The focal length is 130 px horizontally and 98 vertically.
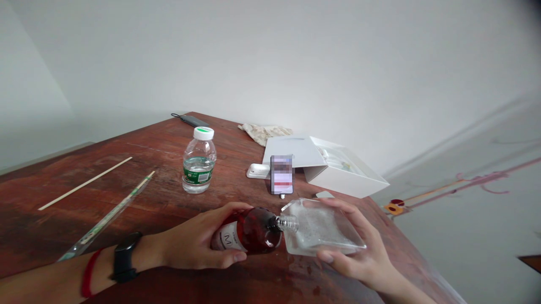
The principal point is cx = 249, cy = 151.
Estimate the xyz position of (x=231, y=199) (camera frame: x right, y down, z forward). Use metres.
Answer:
(-0.048, 0.166, 0.344)

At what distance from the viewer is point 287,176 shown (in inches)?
15.88

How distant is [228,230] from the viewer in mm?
195

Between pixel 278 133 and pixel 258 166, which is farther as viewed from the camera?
pixel 278 133

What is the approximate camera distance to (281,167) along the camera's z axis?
401mm

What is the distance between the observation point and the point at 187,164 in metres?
0.262

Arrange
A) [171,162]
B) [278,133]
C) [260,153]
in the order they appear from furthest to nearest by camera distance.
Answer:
1. [278,133]
2. [260,153]
3. [171,162]

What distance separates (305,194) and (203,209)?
1.023 ft

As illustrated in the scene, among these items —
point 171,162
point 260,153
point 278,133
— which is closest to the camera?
point 171,162

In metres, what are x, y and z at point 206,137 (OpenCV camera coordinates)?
(-0.075, -0.032, 0.225)

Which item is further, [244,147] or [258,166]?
[244,147]

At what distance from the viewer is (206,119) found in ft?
2.699

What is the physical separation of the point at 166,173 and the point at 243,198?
8.94 inches

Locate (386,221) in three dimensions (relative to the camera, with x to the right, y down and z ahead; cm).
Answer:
(44.2, 29.9, 42.6)

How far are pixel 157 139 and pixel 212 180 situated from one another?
0.304 m

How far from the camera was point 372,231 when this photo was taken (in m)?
0.169

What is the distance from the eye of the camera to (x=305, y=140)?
23.70 inches

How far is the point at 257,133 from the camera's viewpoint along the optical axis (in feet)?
2.367

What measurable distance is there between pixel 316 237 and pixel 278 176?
9.04 inches

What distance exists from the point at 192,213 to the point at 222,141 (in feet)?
1.329

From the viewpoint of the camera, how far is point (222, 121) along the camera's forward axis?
858 millimetres

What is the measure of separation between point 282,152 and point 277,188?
0.207m
